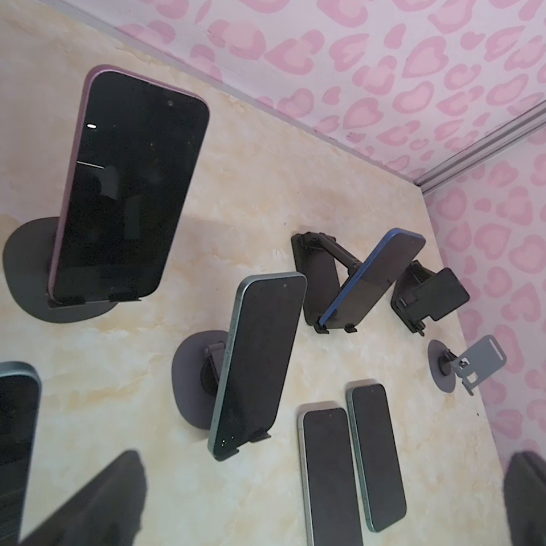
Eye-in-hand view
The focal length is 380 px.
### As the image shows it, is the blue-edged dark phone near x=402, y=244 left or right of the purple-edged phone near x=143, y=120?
right

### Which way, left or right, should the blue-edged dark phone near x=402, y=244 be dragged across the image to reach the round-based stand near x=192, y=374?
left

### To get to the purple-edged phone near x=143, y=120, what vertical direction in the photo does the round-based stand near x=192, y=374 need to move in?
up

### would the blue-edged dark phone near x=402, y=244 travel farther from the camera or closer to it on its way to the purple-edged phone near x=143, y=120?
closer

